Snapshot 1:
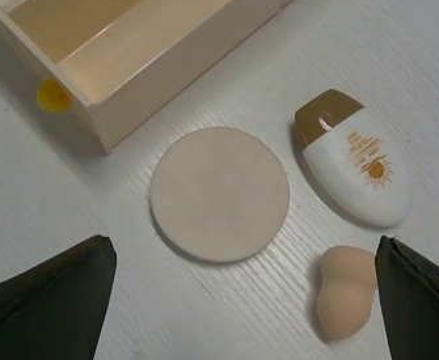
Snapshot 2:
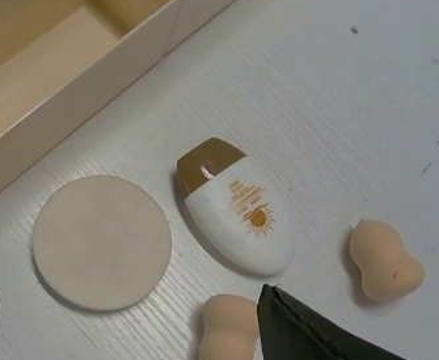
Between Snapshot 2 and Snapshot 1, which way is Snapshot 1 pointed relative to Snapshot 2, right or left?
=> left
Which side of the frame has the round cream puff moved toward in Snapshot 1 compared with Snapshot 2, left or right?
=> right
